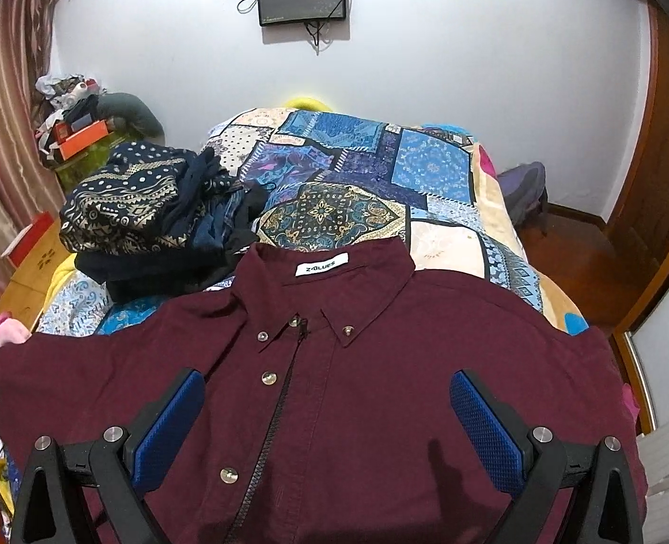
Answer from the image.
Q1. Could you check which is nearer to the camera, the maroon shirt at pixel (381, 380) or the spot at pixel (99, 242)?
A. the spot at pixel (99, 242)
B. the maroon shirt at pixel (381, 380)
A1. B. the maroon shirt at pixel (381, 380)

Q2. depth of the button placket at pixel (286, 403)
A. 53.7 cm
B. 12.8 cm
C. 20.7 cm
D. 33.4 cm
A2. C. 20.7 cm

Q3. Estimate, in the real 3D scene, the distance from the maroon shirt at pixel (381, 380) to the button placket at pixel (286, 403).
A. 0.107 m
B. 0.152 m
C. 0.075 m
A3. C. 0.075 m

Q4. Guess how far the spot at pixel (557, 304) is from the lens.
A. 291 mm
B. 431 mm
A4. A. 291 mm

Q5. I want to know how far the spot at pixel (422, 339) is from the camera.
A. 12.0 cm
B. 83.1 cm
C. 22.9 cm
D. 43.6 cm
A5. C. 22.9 cm

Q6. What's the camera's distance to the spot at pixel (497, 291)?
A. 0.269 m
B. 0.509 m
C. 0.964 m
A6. A. 0.269 m

